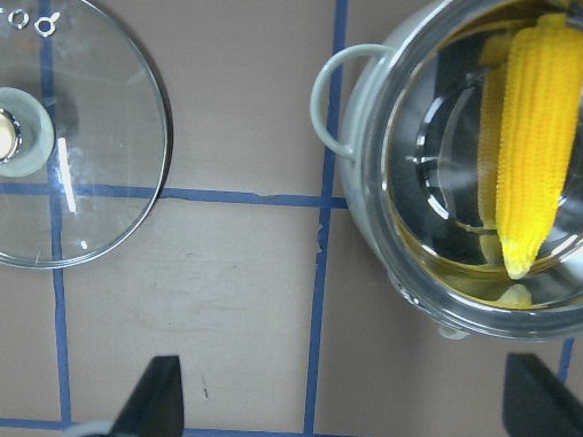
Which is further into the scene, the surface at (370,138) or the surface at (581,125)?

the surface at (581,125)

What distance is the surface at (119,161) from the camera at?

around 46.5 cm

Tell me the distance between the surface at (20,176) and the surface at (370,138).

around 29.0 cm

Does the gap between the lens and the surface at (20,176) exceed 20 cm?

yes

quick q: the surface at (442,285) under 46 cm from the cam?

yes

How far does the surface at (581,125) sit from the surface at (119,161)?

around 37.5 cm

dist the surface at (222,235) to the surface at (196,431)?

around 20.0 cm

